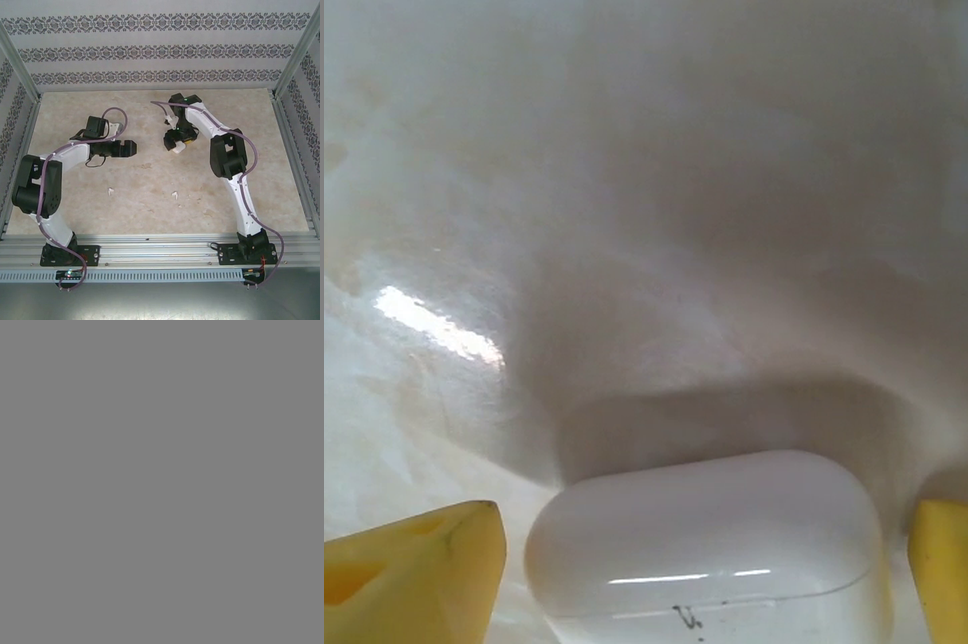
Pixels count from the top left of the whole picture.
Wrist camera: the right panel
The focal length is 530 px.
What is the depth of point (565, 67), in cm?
7.1
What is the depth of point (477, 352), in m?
0.091
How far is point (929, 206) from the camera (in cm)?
7.2
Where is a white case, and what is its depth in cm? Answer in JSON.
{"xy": [710, 550], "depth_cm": 7.7}
